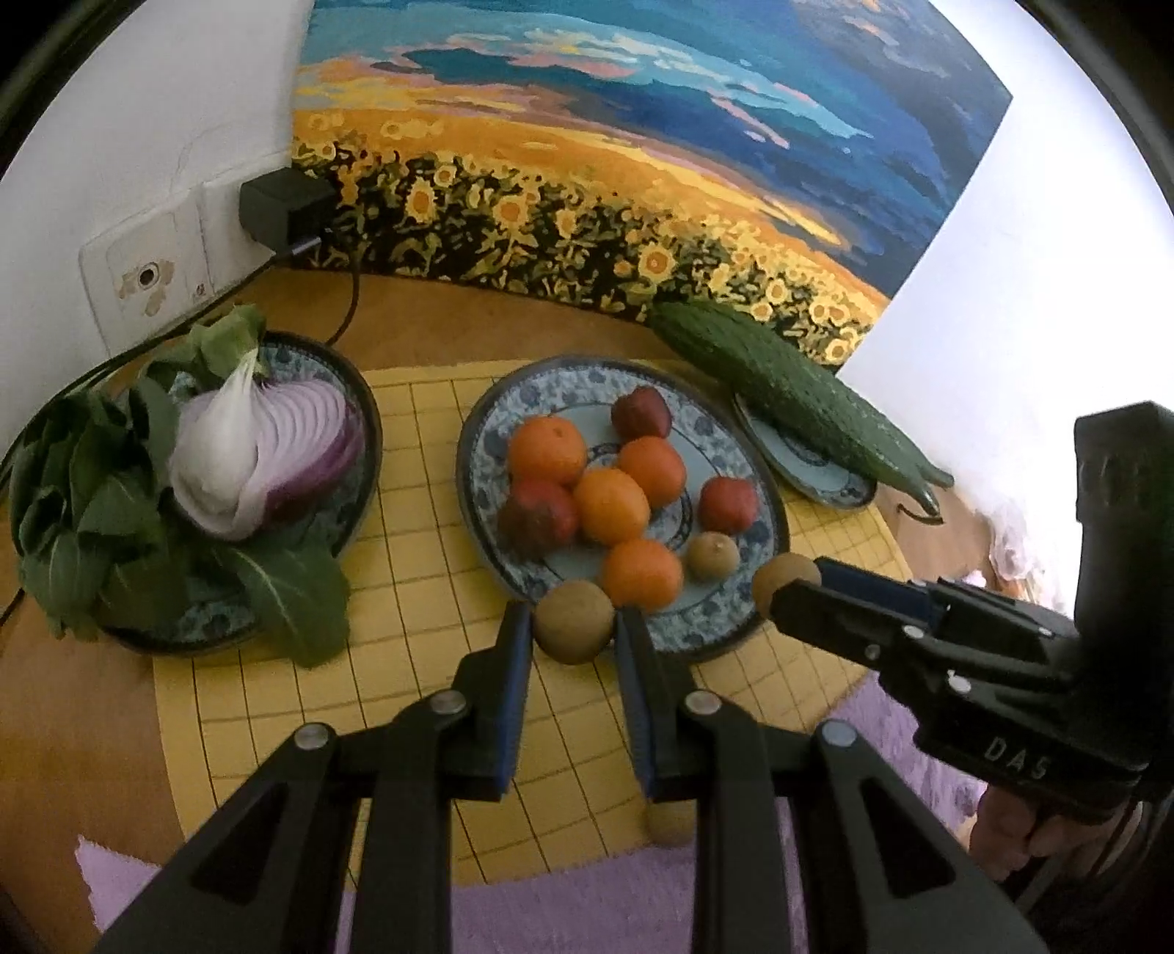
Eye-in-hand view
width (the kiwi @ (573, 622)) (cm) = 2.2
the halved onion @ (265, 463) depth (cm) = 12.4
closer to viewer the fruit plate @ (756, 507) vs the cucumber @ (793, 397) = fruit plate
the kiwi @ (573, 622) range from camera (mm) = 111
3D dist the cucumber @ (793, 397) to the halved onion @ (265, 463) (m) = 0.284
